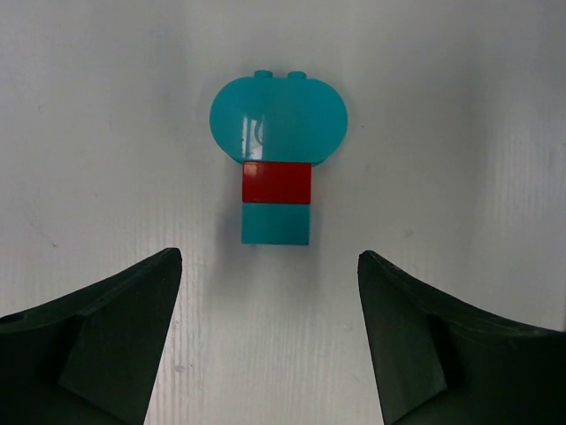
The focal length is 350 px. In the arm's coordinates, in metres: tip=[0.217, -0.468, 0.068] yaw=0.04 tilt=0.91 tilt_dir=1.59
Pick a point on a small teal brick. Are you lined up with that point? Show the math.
Small teal brick: at (268, 223)
Where the gripper would land if lowered vertically: (267, 251)
Gap right in the image ≈ 0.001 m
Gap up in the image ≈ 0.015 m
Image right, in the arm's axes = (cos(yaw), sin(yaw)) = (cos(0.04), sin(0.04)) = (0.999, 0.040)
Image up, in the arm's axes = (-sin(yaw), cos(yaw)) = (-0.040, 0.999)
Move = gap right * image right + gap up * image up = 0.001 * (0.999, 0.040) + 0.015 * (-0.040, 0.999) = (0.000, 0.015) m
New position = tip + move = (0.217, -0.468) + (0.000, 0.015) = (0.217, -0.453) m
Distance to move = sqrt(0.000^2 + 0.015^2) = 0.015 m
Lined up (within 0.02 m)? 0.015 < 0.02, so yes
